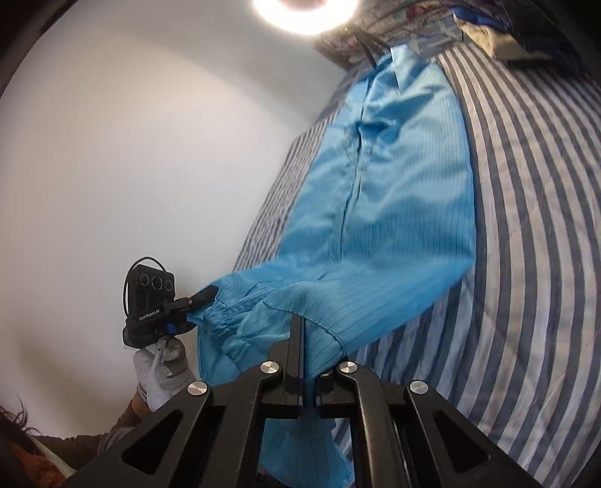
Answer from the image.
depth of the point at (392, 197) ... 22.1 centimeters
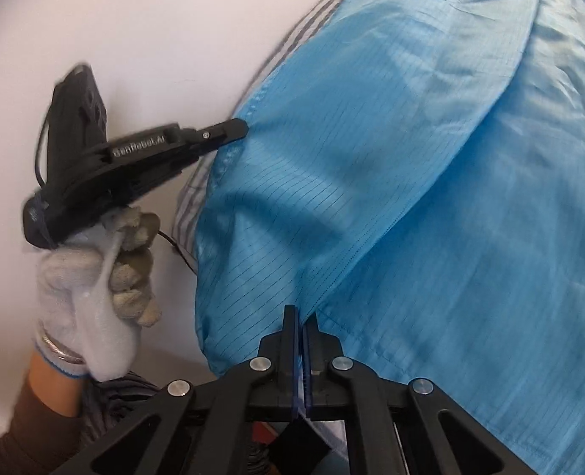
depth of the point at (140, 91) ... 26.9 centimeters
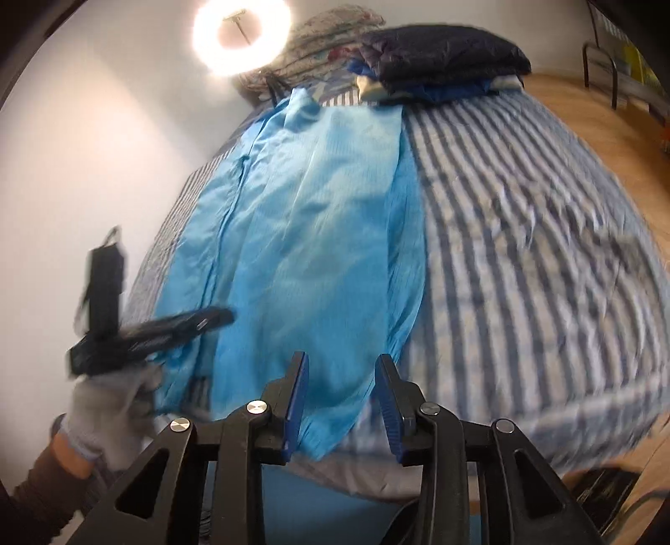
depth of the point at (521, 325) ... 15.1 centimeters
